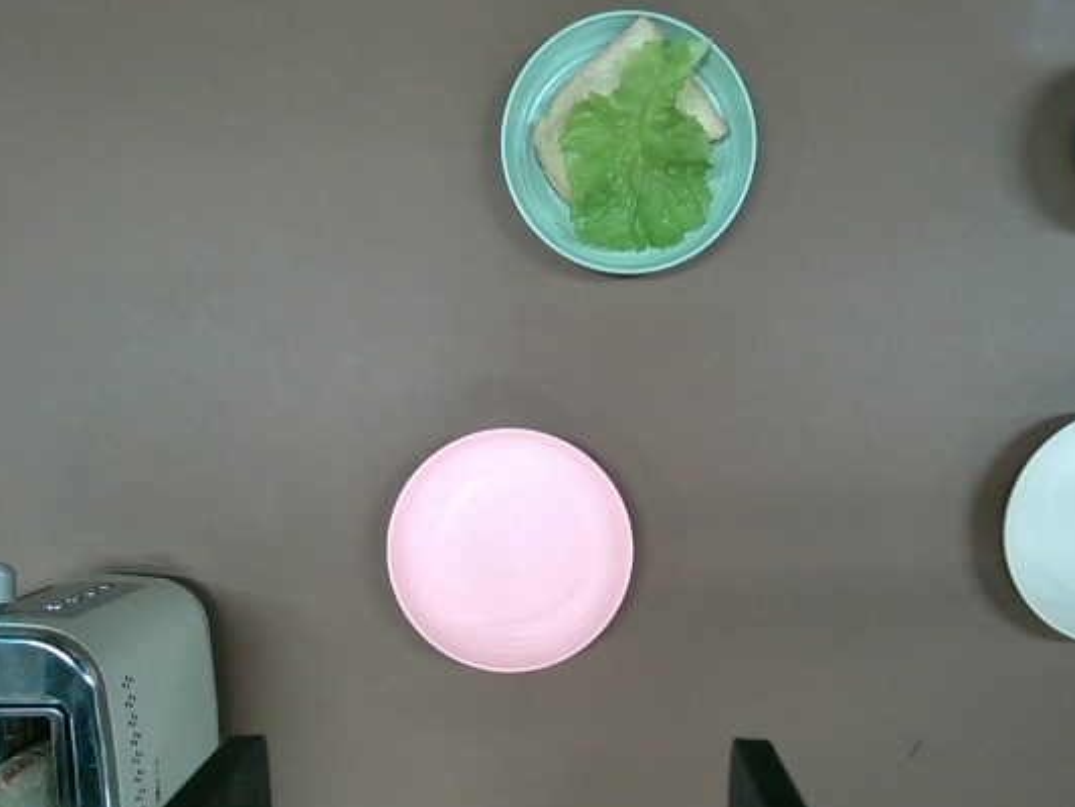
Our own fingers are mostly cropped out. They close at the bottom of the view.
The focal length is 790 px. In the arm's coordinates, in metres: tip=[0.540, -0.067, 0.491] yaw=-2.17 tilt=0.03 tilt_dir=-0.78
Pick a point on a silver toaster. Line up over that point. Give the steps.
Silver toaster: pixel (67, 694)
Where the gripper would land: (533, 530)
Error right in the picture ≈ -0.292 m
Error up in the picture ≈ -0.078 m
Picture right, in the arm's axes = (cos(yaw), sin(yaw)) = (cos(-2.17), sin(-2.17)) = (-0.564, -0.826)
Picture up, in the arm's axes = (-sin(yaw), cos(yaw)) = (0.826, -0.564)
Move = error right × picture right + error up × picture up = -0.292 × (-0.564, -0.826) + (-0.078) × (0.826, -0.564) = (0.100, 0.285) m
Target = tip + move = (0.540, -0.067) + (0.100, 0.285) = (0.640, 0.218) m
Length of the move = √(0.100² + 0.285²) = 0.302 m
Lined up to begin with (within 0.02 m)? 0.302 ≥ 0.02, so no
